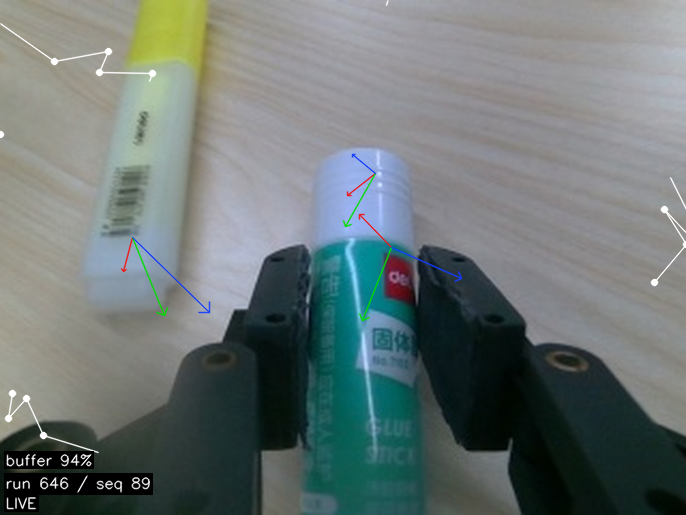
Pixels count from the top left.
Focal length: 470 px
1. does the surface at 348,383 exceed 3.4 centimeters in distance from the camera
Yes
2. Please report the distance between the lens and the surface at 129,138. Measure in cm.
13.6 centimeters
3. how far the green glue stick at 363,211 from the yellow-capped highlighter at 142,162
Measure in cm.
7.3 centimeters
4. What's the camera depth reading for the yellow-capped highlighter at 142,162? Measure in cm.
13.2 centimeters
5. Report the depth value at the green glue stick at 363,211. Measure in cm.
9.8 centimeters
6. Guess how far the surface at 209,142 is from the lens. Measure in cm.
15.4 centimeters
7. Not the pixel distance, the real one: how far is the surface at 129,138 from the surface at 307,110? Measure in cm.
5.7 centimeters
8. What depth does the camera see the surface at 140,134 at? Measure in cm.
13.7 centimeters
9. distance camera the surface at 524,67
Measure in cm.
15.7 centimeters
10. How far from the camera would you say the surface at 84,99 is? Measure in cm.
16.9 centimeters
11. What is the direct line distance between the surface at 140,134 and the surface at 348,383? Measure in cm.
10.1 centimeters
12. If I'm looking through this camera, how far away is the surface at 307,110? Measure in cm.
15.7 centimeters
